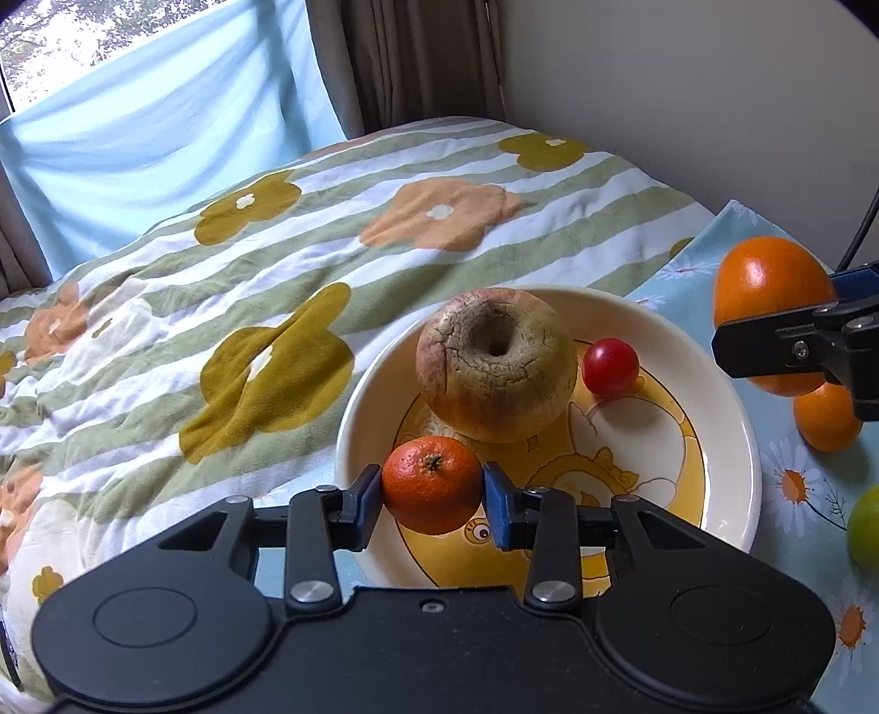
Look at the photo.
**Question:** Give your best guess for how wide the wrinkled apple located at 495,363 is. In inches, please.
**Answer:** 2.7in

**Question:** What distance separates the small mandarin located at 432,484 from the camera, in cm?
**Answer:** 13.1cm

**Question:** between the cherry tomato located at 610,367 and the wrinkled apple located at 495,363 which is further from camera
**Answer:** the cherry tomato

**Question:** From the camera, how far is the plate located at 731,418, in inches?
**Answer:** 6.4in

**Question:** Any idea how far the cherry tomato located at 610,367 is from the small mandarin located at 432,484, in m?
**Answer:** 0.118m

